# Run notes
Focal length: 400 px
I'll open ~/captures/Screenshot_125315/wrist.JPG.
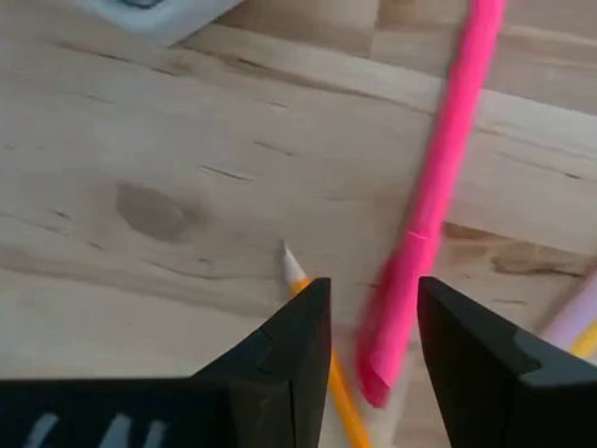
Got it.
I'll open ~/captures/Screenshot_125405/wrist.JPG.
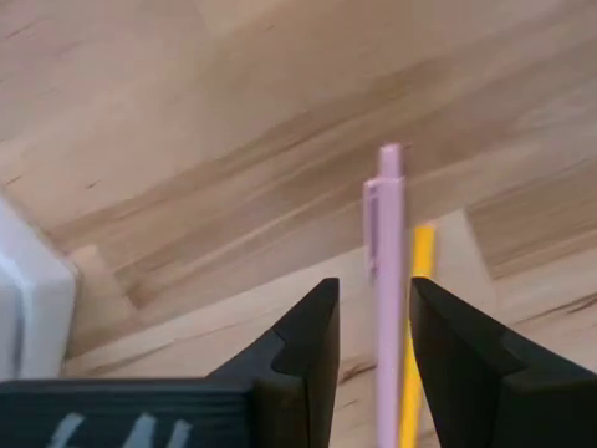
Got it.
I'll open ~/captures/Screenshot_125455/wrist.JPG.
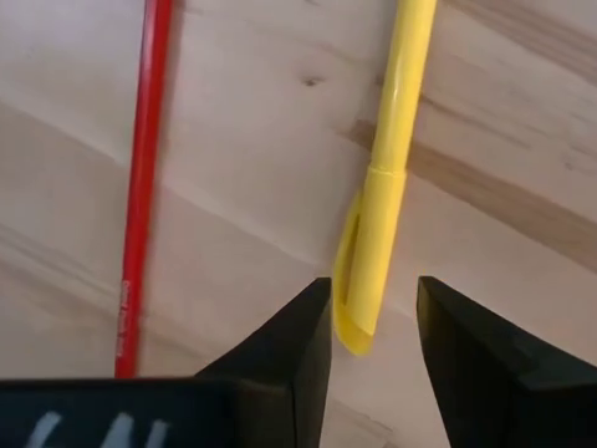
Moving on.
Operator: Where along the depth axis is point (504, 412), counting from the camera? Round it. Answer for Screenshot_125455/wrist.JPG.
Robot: 2 inches.
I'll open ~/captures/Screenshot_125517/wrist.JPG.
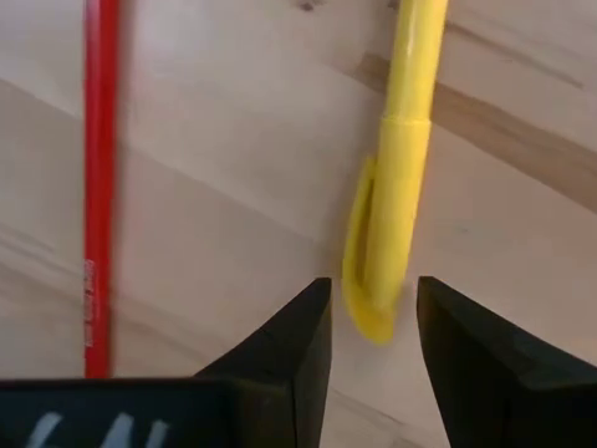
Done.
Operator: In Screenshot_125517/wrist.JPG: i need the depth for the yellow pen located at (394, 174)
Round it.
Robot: 4 inches.
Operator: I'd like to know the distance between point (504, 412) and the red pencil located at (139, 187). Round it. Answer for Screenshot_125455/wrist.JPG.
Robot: 5 inches.
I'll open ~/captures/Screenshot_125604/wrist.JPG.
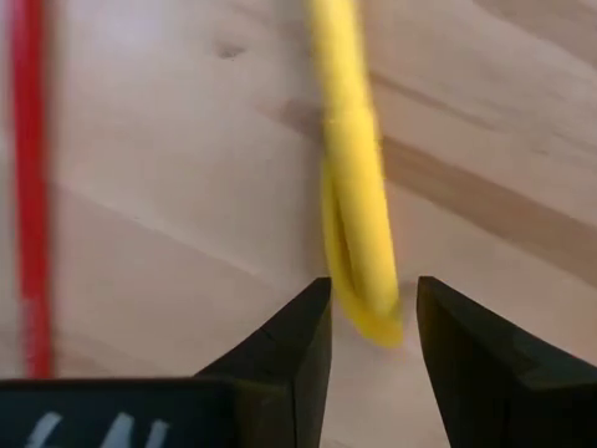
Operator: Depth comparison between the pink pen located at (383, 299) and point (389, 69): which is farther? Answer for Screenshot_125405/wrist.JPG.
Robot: The pink pen located at (383, 299).
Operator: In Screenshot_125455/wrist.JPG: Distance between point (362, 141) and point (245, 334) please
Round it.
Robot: 3 inches.
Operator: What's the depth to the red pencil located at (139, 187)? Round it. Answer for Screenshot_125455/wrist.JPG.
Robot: 6 inches.
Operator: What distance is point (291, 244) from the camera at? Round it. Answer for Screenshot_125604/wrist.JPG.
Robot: 4 inches.
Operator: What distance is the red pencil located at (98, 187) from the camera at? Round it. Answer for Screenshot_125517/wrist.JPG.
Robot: 5 inches.
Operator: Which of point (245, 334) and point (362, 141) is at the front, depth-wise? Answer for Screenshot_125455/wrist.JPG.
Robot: Point (362, 141).
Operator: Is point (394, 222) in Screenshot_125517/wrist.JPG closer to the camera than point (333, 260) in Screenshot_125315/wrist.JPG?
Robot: Yes.
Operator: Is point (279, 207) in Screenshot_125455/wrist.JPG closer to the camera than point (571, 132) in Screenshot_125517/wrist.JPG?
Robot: No.
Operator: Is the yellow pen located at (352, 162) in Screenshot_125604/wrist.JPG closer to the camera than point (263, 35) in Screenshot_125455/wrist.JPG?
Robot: Yes.
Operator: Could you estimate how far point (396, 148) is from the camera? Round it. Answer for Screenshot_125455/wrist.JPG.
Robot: 4 inches.
